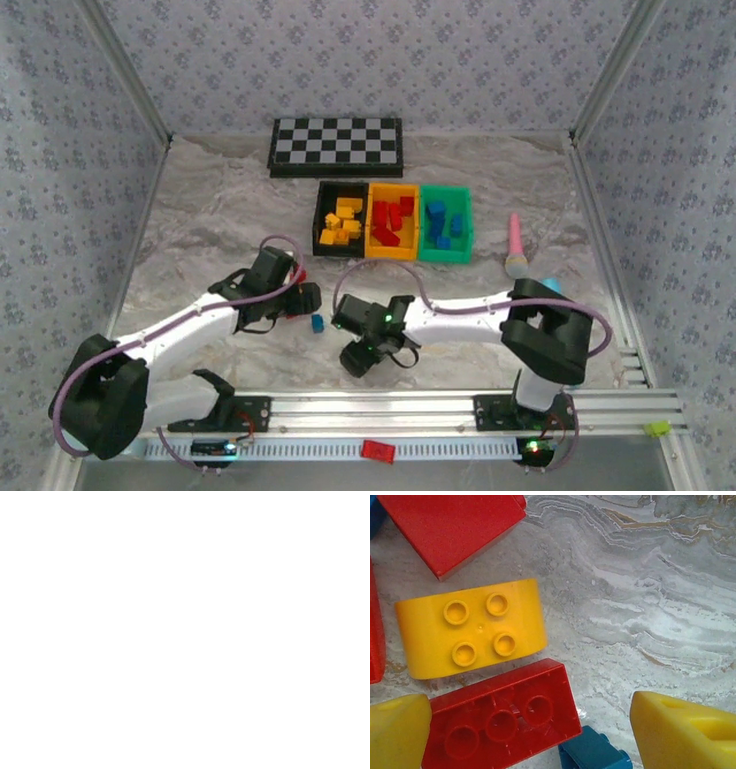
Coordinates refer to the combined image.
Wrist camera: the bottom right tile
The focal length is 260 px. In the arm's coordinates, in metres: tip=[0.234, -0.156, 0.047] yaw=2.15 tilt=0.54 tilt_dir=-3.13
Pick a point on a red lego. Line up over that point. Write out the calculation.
Red lego: pixel (502, 719)
Where the gripper would land: (516, 693)
Offset right in the image ≈ -0.006 m
Offset up in the image ≈ -0.009 m
Image right, in the arm's axes = (cos(yaw), sin(yaw)) = (cos(2.15), sin(2.15)) = (-0.547, 0.837)
Image up, in the arm's axes = (-sin(yaw), cos(yaw)) = (-0.837, -0.547)
Move = offset right × image right + offset up × image up = -0.006 × (-0.547, 0.837) + (-0.009) × (-0.837, -0.547) = (0.011, 0.000) m
New position = tip + move = (0.234, -0.156) + (0.011, 0.000) = (0.245, -0.156) m
Length of the move = √(0.011² + 0.000²) = 0.011 m
Already lined up (within 0.02 m)? 0.011 < 0.02, so yes
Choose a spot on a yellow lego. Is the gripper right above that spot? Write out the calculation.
Yellow lego: pixel (471, 629)
Where the gripper would land: (516, 693)
Offset right in the image ≈ -0.018 m
Offset up in the image ≈ 0.027 m
Image right, in the arm's axes = (cos(yaw), sin(yaw)) = (cos(2.15), sin(2.15)) = (-0.547, 0.837)
Image up, in the arm's axes = (-sin(yaw), cos(yaw)) = (-0.837, -0.547)
Move = offset right × image right + offset up × image up = -0.018 × (-0.547, 0.837) + 0.027 × (-0.837, -0.547) = (-0.013, -0.030) m
New position = tip + move = (0.234, -0.156) + (-0.013, -0.030) = (0.221, -0.186) m
Length of the move = √((-0.013)² + (-0.030)²) = 0.033 m
Lined up (within 0.02 m)? 0.033 ≥ 0.02, so no
